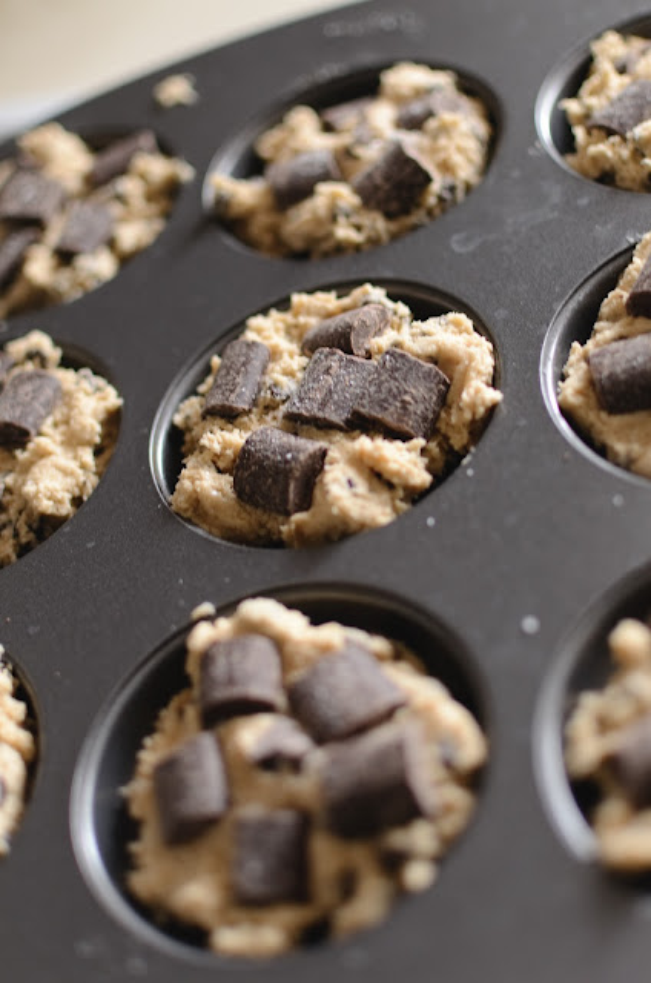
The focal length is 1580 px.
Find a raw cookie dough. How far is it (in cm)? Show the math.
Pixel: (300, 787)
Edge pixels: (158, 916), (435, 679)
Size in pixels = sqrt((435 - 158)^2 + (916 - 679)^2) = 365 px
True size: about 6.0 cm
Depth = focal length * true size / size in pixels = 1580 * 6.0 / 365 = 26.0 cm
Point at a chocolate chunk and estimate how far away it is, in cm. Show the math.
Pixel: (376, 781)
Edge pixels: (326, 822), (424, 739)
Size in pixels = sqrt((424 - 326)^2 + (822 - 739)^2) = 128 px
True size: about 2.0 cm
Depth = focal length * true size / size in pixels = 1580 * 2.0 / 128 = 24.7 cm
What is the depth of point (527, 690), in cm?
26.0
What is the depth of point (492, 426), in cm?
29.8
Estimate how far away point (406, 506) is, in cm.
29.9
